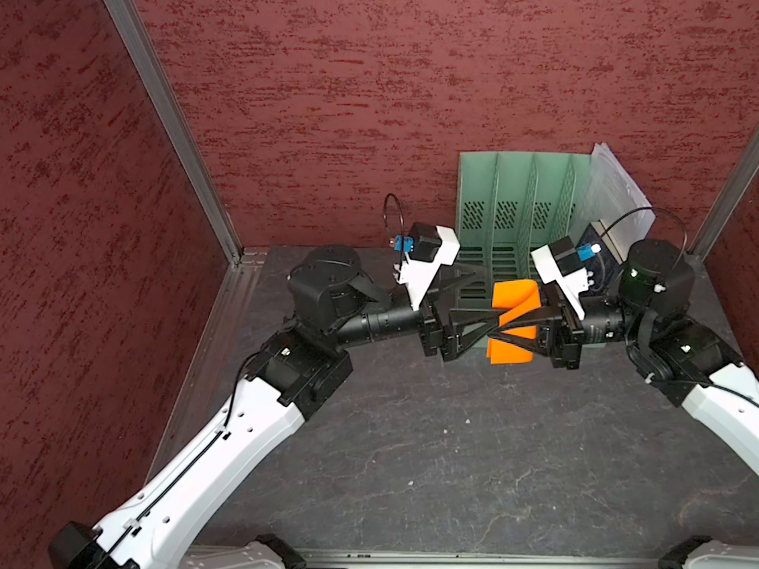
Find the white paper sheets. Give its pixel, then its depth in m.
(615, 201), 0.985 m
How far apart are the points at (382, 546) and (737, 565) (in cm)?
51.5
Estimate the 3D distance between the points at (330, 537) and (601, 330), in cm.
57.5
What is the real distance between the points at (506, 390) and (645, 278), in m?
0.530
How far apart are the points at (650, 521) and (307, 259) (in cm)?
73.6
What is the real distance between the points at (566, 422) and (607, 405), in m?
0.095
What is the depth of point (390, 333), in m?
0.545
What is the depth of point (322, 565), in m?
0.811
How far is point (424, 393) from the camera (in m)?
0.982
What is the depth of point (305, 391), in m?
0.479
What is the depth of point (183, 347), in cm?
103.9
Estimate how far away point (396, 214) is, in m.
1.188
